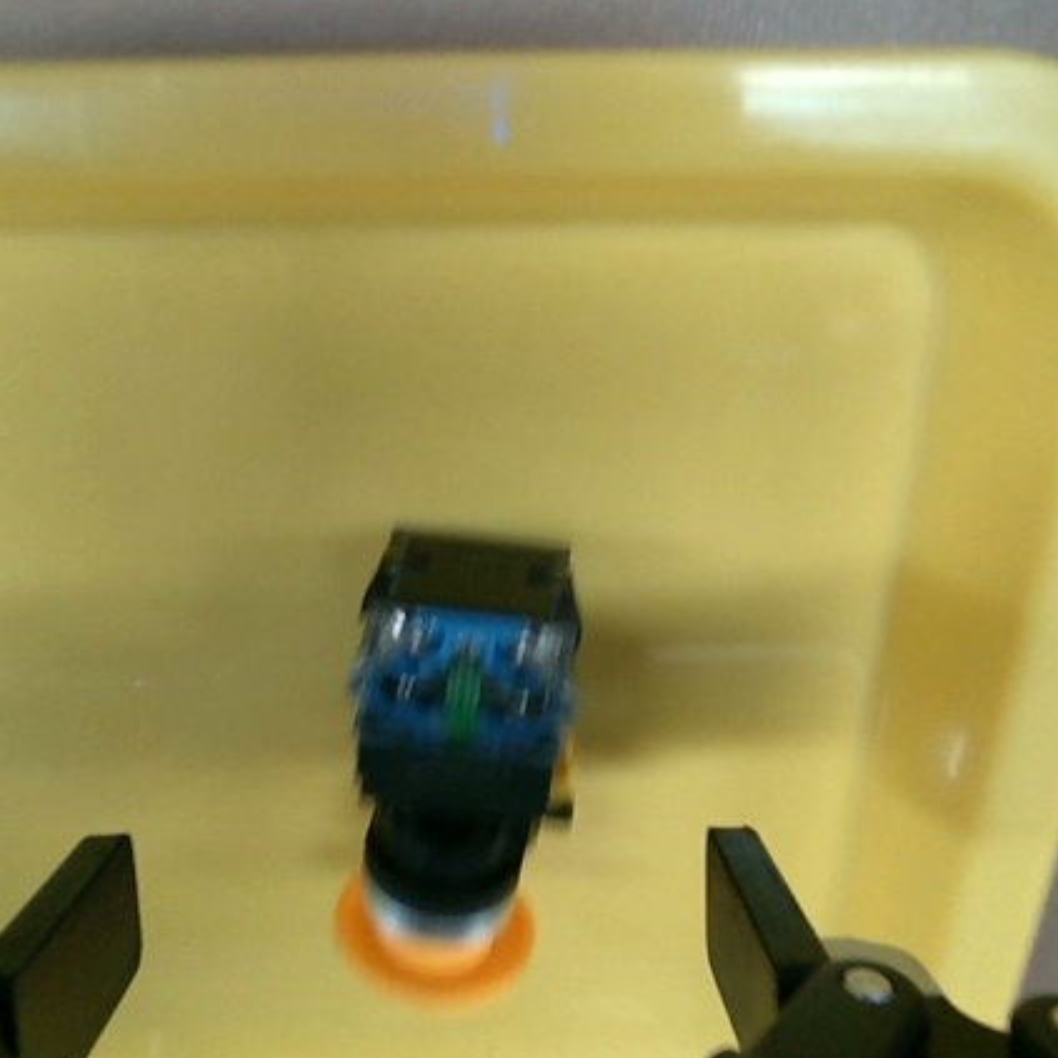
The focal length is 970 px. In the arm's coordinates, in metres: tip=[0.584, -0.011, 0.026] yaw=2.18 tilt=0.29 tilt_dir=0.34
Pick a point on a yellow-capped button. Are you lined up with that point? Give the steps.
Yellow-capped button: pixel (461, 721)
Spot straight below the gripper: (423, 844)
Error right in the picture ≈ 0.006 m
Error up in the picture ≈ 0.025 m
Picture right, in the arm's axes = (cos(yaw), sin(yaw)) = (cos(2.18), sin(2.18)) = (-0.572, 0.820)
Picture up, in the arm's axes = (-sin(yaw), cos(yaw)) = (-0.820, -0.572)
Move = error right · picture right + error up · picture up = 0.006 · (-0.572, 0.820) + 0.025 · (-0.820, -0.572) = (-0.024, -0.009) m
Goal = tip + move = (0.584, -0.011) + (-0.024, -0.009) = (0.560, -0.020) m
Length of the move = √((-0.024)² + (-0.009)²) = 0.026 m
Lined up (within 0.02 m)? 0.026 ≥ 0.02, so no
